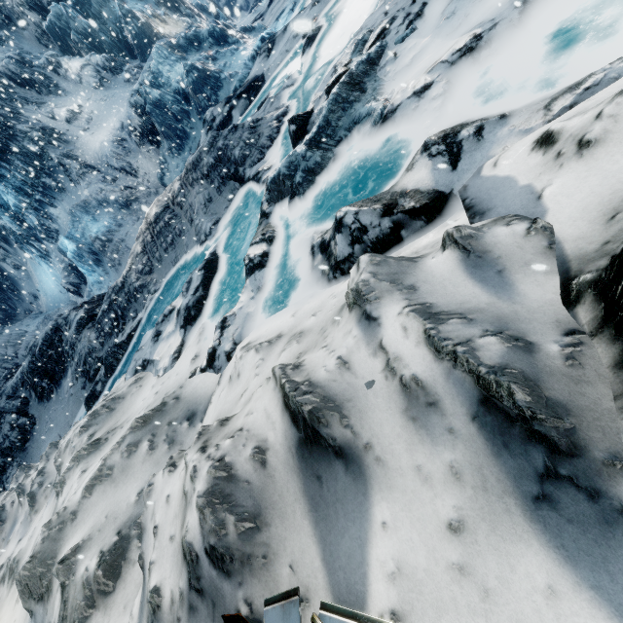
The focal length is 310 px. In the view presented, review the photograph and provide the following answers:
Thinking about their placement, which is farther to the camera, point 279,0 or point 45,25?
point 45,25

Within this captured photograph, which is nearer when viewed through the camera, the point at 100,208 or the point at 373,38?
the point at 373,38

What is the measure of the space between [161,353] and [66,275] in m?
24.8

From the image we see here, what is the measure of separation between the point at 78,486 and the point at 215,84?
23028mm

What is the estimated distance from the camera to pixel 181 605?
267 cm

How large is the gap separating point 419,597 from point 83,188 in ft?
101

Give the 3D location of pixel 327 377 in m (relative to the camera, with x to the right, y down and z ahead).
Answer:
(0.14, 0.58, 2.76)

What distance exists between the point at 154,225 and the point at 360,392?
14.0 meters

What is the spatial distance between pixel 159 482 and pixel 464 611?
333cm

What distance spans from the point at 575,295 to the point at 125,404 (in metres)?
9.64

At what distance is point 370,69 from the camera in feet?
22.6

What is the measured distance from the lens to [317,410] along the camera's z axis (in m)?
2.57

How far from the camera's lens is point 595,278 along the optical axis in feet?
6.04

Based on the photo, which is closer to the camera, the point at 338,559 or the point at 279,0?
the point at 338,559

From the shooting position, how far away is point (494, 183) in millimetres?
3348

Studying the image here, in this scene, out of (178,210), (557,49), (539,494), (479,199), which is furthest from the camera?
(178,210)

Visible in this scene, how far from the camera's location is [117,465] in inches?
220

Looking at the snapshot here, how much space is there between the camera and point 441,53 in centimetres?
547

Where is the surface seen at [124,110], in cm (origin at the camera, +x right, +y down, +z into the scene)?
(-1578, -1693, 2623)

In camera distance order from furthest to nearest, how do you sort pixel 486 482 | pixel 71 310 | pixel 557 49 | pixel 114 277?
pixel 114 277 > pixel 71 310 > pixel 557 49 > pixel 486 482

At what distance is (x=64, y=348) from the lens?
15.7 meters

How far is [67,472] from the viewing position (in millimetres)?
6926

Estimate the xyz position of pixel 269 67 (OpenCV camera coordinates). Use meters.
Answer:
(-2.13, -12.25, 15.65)
